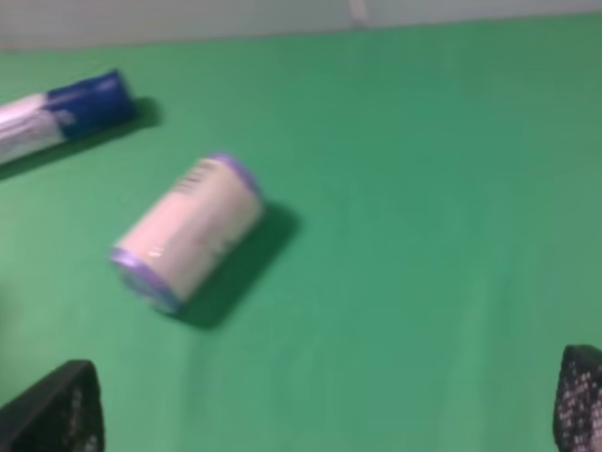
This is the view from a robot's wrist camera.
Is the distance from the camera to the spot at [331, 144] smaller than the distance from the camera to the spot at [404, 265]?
no
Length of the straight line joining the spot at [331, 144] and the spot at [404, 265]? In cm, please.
13.8
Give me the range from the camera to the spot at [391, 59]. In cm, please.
57.0
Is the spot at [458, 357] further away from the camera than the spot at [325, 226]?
no
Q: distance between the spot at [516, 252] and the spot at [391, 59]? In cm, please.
24.0
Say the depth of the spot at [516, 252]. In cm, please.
42.3
